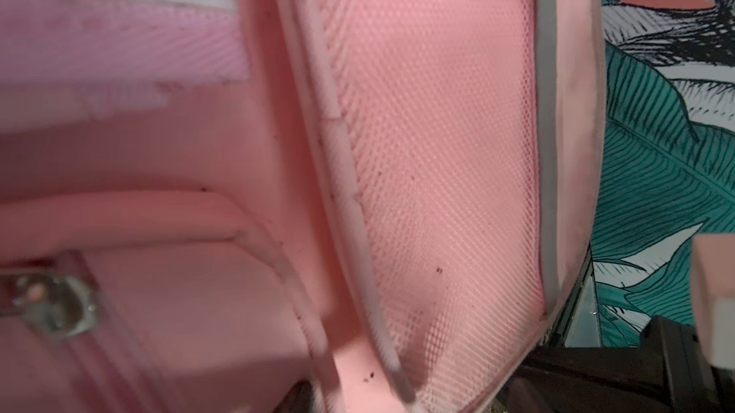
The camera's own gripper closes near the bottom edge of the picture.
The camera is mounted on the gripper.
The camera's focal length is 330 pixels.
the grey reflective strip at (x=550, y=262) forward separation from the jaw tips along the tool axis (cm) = 6.1
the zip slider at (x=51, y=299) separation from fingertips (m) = 0.080
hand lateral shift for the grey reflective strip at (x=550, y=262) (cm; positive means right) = 6.5
